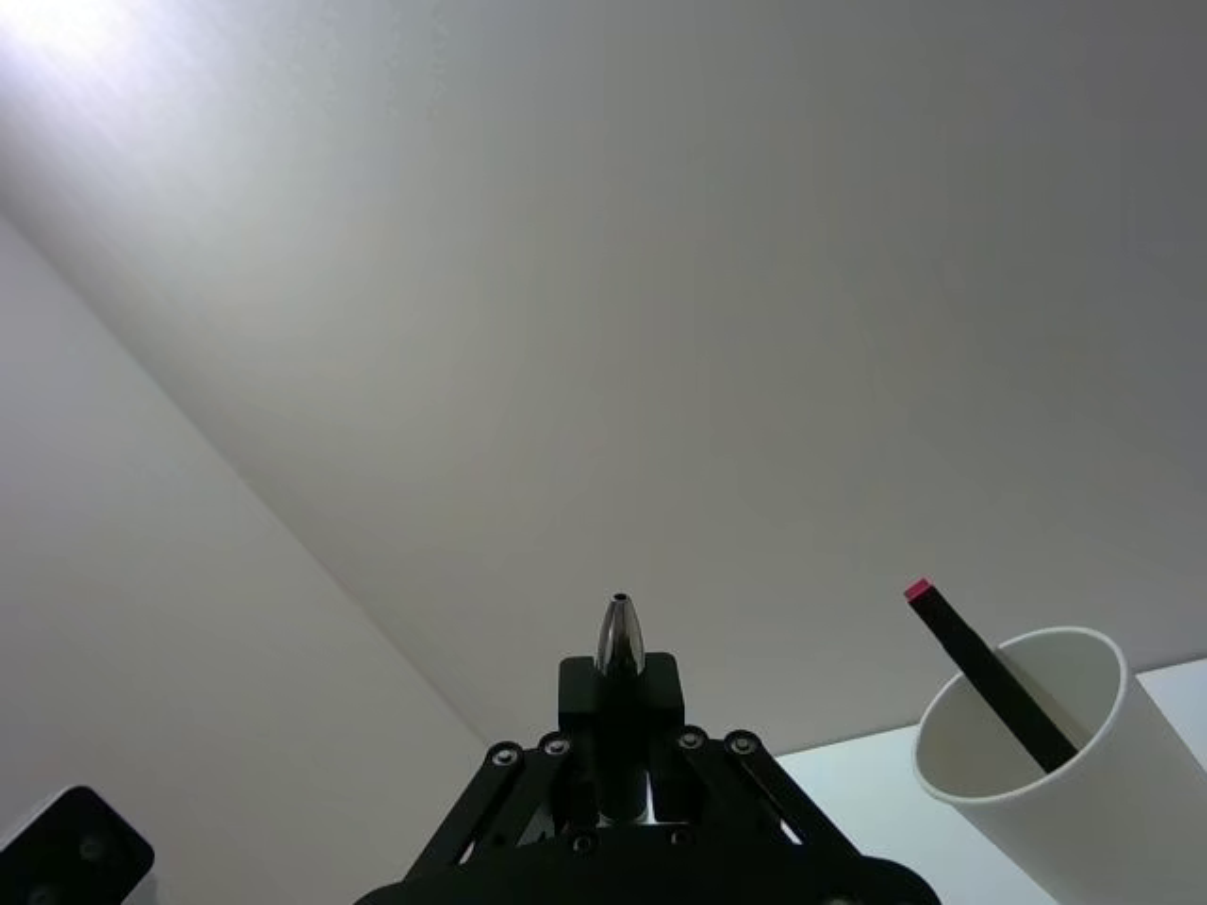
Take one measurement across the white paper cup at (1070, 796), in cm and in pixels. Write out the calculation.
Actual size ≈ 7.0 cm
Edges: (999, 847), (1171, 727)
Size in the image = √((1171 − 999)² + (847 − 727)²) = 210 px
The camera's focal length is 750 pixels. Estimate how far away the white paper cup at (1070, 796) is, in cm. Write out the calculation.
Depth = focal length × actual size ÷ size in the image = 750 × 7.0 ÷ 210 = 25.0 cm
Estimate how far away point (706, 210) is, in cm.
41.4
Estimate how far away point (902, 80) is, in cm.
32.9
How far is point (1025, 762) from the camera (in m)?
0.309
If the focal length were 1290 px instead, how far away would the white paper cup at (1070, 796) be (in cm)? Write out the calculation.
Depth = focal length × actual size ÷ size in the image = 1290 × 7.0 ÷ 210 = 43.0 cm
